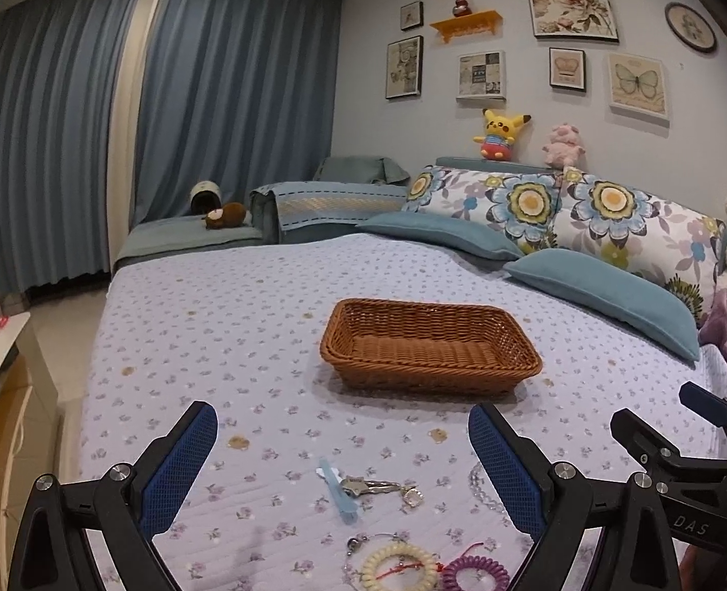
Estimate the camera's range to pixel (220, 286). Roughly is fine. Roughly 69 centimetres from the viewpoint.
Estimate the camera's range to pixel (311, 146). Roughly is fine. Roughly 237 centimetres from the viewpoint.
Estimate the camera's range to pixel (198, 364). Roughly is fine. Roughly 39 centimetres from the viewpoint.
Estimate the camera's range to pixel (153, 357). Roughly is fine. Roughly 39 centimetres from the viewpoint.
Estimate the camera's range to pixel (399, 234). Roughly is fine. Roughly 116 centimetres from the viewpoint.
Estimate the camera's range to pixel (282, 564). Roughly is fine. Roughly 16 centimetres from the viewpoint.
